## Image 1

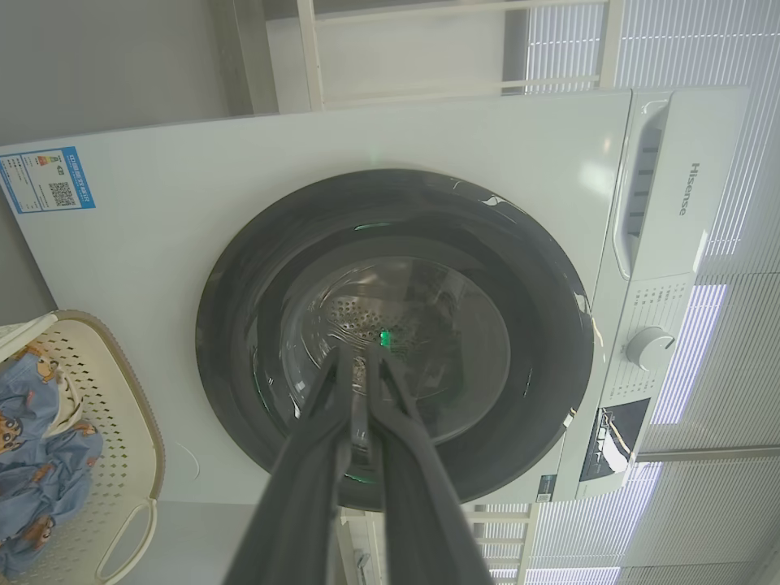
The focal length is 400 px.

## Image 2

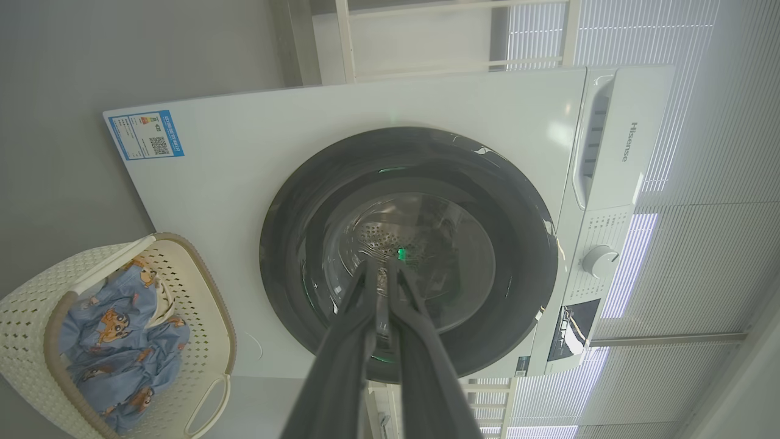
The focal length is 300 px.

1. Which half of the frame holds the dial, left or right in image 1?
Right.
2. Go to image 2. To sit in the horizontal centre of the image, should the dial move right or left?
Left.
